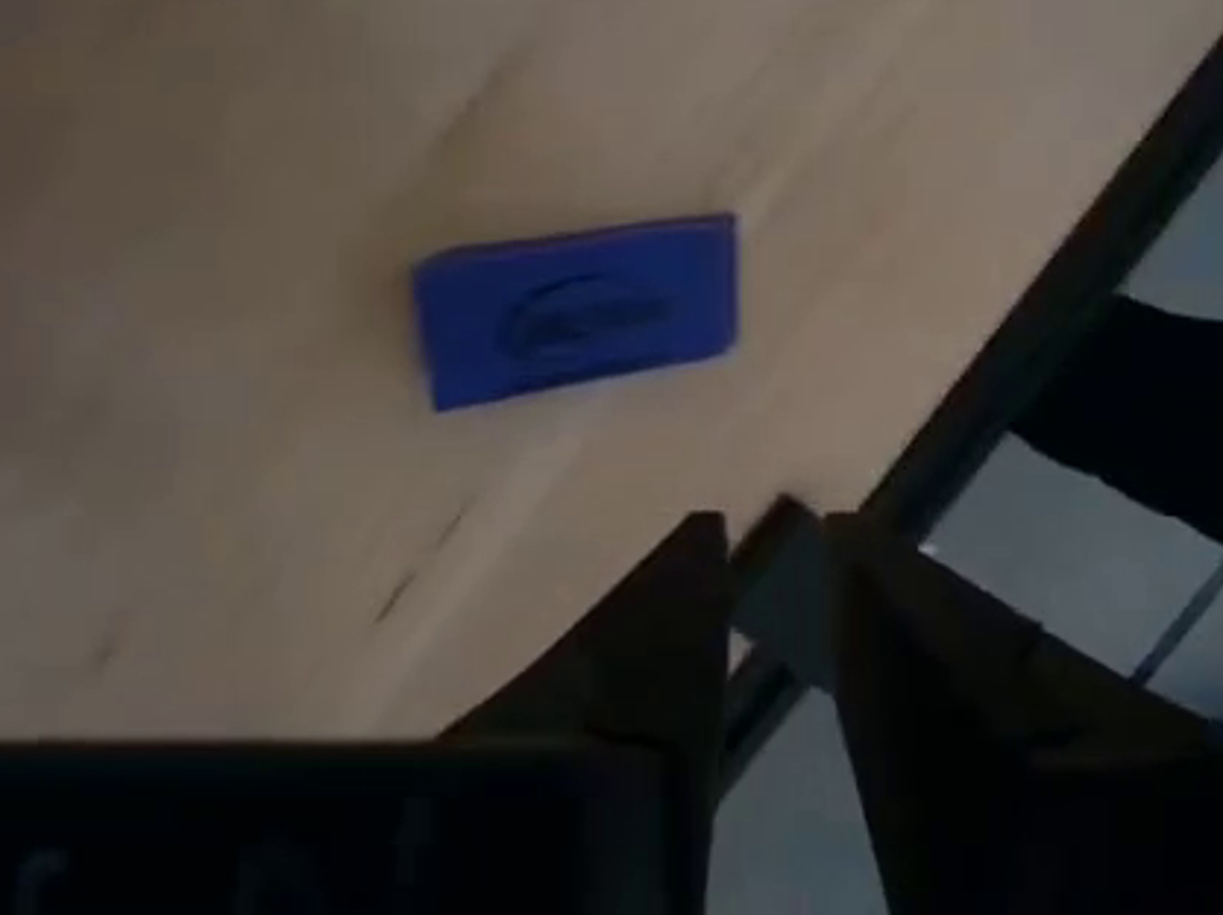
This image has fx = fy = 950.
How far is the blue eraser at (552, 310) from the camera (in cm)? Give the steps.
True size: about 4.8 cm
Edge pixels: (419, 335), (736, 277)
Apparent size = sqrt((736 - 419)^2 + (335 - 277)^2) = 322 px
Depth = focal length * true size / apparent size = 950 * 4.8 / 322 = 14.2 cm
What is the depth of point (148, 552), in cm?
12.7
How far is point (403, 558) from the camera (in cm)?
14.5
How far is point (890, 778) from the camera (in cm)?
8.1
